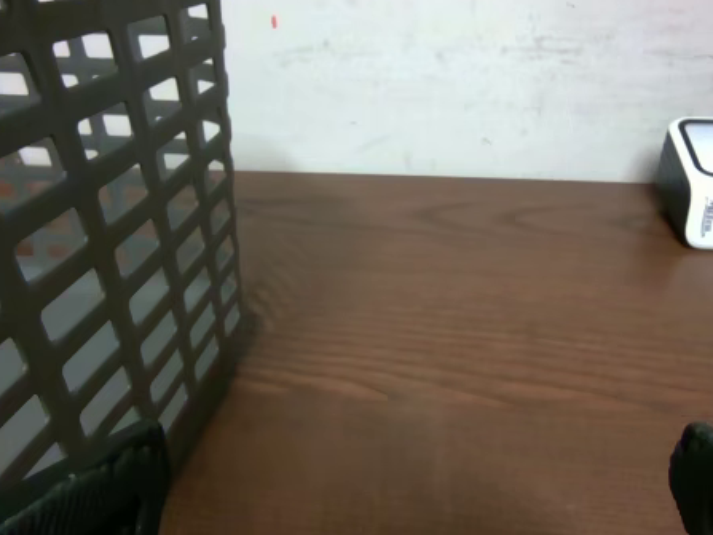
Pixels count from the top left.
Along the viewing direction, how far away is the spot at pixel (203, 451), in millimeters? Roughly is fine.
299
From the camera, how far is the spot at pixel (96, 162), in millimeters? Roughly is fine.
177
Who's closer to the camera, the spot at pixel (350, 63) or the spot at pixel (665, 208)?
spot at pixel (665, 208)
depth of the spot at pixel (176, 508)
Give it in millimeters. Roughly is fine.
270
